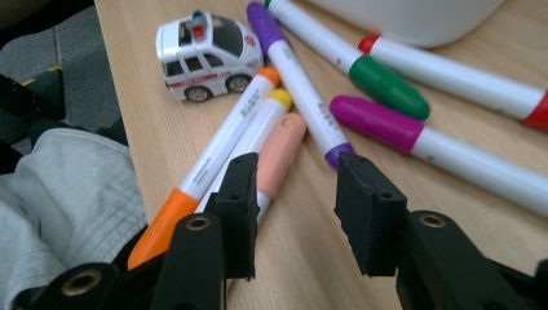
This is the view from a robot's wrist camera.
To push the magenta-capped marker at column 380, row 122 toward the peach-capped marker at column 278, row 156, which side of the magenta-capped marker at column 380, row 122 does my hand go on, right or left, from the camera's view?
Answer:
right
Which direction would be a mistaken instruction for sliding from the magenta-capped marker at column 380, row 122 over to the toy ambulance in this image, right or left?
Answer:
right
